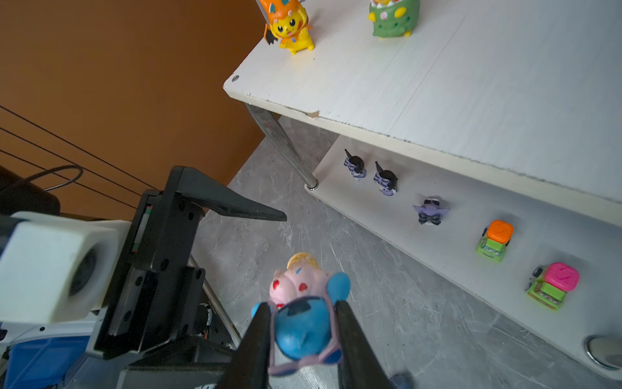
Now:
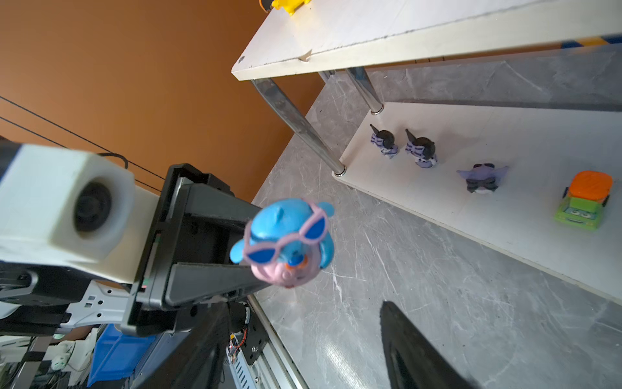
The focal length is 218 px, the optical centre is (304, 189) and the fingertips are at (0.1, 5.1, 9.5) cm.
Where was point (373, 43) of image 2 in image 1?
[376, 135]
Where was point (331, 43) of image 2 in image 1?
[338, 115]
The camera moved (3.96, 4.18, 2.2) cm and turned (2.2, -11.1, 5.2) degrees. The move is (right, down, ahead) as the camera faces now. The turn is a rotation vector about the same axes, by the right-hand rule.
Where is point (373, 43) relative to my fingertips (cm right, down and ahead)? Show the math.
Same point in image 1: (376, 135)
Lens distortion: small
Without the rotation = (376, 135) rotated by (-2.2, 11.1, -5.2) degrees = (420, 131)
Shift in y = 131 - 43 = 88 px
Pixels from centre = 131 - 189 = -58 px
Depth = (focal length * move down - pixels from centre * move ahead) / shift = (218 * 4.18 - (-58) * 2.2) / 88 = (911.24 - (-127.6)) / 88 = 1038.84 / 88 = 11.8 cm
Right of the camera: about 3.7 cm
Down from the camera: about -7.4 cm
From the fingertips = (right, down, depth) - fingertips = (3.7, -7.4, 11.8) - (0.1, 5.1, 9.5) = (3.6, -12.5, 2.3) cm
Would the fingertips close on that exact spot? no
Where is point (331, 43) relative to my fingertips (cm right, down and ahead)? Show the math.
Same point in image 1: (338, 115)
Lens distortion: small
Without the rotation = (338, 115) rotated by (-2.2, 11.1, -5.2) degrees = (375, 116)
Shift in y = 116 - 43 = 73 px
Pixels from centre = 116 - 189 = -73 px
Depth = (focal length * move down - pixels from centre * move ahead) / shift = (218 * 4.18 - (-73) * 2.2) / 73 = (911.24 - (-160.6)) / 73 = 1071.84 / 73 = 14.7 cm
Right of the camera: about 1.8 cm
Down from the camera: about -9.2 cm
From the fingertips = (right, down, depth) - fingertips = (1.8, -9.2, 14.7) - (0.1, 5.1, 9.5) = (1.7, -14.3, 5.2) cm
Would the fingertips close on that exact spot? no
